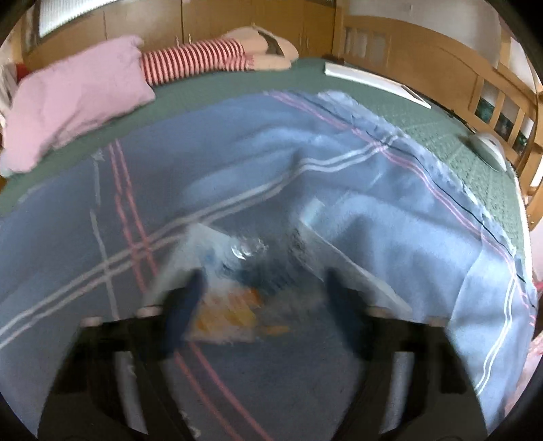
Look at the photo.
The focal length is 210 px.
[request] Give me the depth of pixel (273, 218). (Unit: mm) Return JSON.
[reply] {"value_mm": 169}
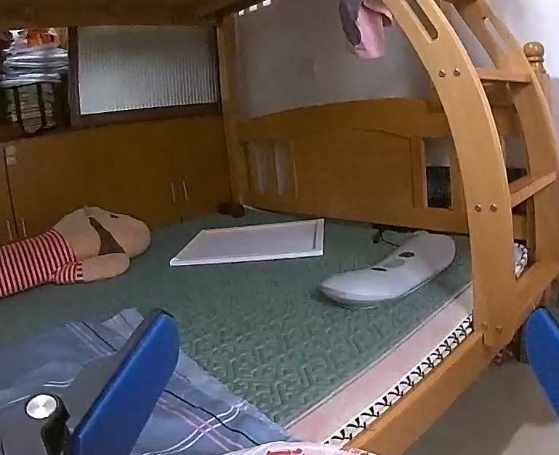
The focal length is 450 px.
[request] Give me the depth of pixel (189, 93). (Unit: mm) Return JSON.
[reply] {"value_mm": 2026}
